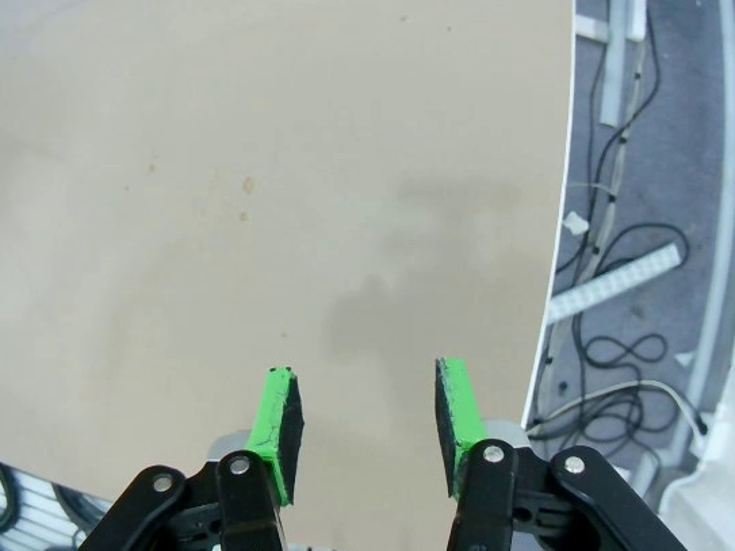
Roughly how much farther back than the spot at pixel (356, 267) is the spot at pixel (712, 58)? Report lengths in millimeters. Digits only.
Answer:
752
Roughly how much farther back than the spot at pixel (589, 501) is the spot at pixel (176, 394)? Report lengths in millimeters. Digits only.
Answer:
269
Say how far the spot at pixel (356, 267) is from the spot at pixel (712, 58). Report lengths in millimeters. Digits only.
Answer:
1428
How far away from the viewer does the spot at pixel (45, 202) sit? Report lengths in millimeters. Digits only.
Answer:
341
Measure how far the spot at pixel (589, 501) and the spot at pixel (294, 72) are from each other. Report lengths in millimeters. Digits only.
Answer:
322
